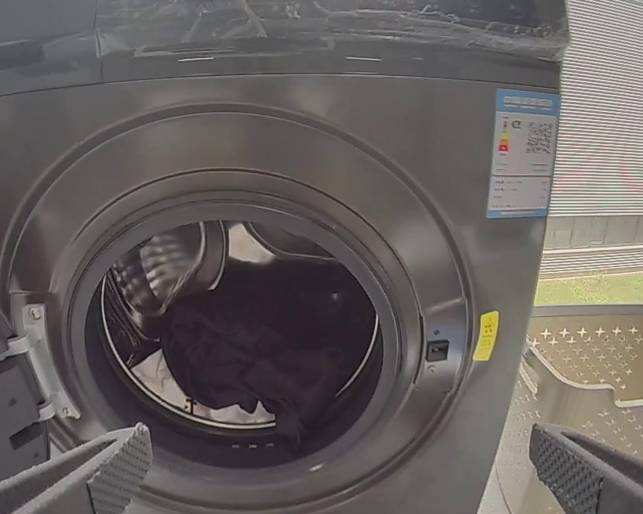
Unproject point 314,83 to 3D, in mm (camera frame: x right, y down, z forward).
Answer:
(-5, -127, 284)

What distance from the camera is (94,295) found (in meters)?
0.339

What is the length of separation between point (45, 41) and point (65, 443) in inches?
15.87

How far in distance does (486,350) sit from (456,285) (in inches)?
3.34

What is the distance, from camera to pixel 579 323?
0.715 metres

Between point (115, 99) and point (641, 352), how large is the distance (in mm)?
987

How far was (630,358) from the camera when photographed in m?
0.719

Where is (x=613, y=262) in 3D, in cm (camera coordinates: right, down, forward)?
(83.1, 2.6, 100.9)

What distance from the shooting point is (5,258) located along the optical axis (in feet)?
1.026

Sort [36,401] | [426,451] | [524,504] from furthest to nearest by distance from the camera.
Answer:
[524,504]
[426,451]
[36,401]

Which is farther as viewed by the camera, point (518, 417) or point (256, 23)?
point (518, 417)

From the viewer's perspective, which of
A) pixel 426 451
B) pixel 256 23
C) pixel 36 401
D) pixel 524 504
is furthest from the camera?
pixel 524 504

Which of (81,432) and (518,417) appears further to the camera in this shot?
(518,417)

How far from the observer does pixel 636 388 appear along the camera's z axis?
727 mm

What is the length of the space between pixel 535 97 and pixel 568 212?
784 mm

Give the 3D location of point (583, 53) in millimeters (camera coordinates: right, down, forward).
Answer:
(637, -486, 807)

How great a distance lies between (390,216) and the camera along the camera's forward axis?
337 mm

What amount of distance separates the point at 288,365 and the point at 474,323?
0.221m

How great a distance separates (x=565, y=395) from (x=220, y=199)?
1.709 feet

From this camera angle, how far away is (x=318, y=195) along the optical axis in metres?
0.325

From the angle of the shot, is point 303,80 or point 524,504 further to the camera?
point 524,504

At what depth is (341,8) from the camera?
259 millimetres

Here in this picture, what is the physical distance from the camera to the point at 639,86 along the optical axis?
82.7cm
